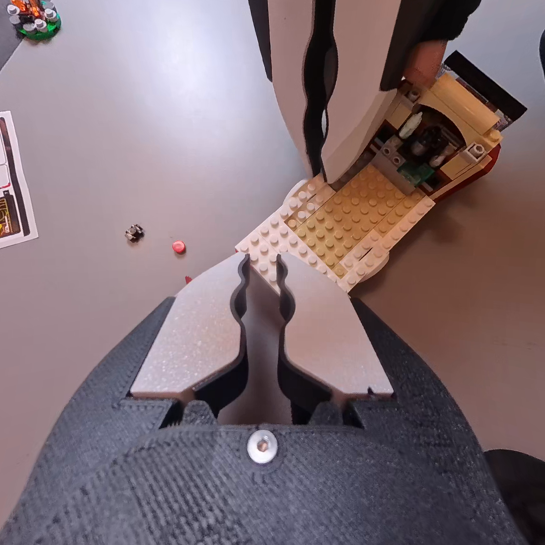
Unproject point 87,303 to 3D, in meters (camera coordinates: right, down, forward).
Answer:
(-0.116, 0.020, 0.154)

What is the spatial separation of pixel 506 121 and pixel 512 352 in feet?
0.466

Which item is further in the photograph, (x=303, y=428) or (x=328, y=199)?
(x=328, y=199)

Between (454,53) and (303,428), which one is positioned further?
(454,53)

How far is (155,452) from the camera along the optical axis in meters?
0.048

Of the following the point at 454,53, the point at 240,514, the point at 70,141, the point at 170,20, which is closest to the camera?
the point at 240,514

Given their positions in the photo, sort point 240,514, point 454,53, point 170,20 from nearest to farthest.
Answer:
point 240,514 < point 454,53 < point 170,20

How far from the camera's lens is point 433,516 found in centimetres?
4.2

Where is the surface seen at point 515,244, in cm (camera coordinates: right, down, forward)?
(17.4, -2.0, 18.9)

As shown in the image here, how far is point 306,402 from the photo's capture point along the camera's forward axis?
0.236 ft

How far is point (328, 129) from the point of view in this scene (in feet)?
0.426

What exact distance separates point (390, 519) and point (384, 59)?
0.139 m

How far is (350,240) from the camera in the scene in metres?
0.153

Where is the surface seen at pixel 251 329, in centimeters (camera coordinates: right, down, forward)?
(-1.4, 3.7, 16.1)

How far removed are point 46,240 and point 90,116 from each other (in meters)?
0.094

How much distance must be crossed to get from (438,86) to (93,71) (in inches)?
8.99

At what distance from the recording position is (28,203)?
162mm

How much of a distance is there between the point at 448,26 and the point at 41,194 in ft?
0.772

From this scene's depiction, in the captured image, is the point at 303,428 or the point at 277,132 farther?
the point at 277,132

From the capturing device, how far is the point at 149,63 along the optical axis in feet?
0.622

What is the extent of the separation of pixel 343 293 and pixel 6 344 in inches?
7.65

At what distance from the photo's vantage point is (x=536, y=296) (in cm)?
18.3

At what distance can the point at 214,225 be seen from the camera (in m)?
0.171
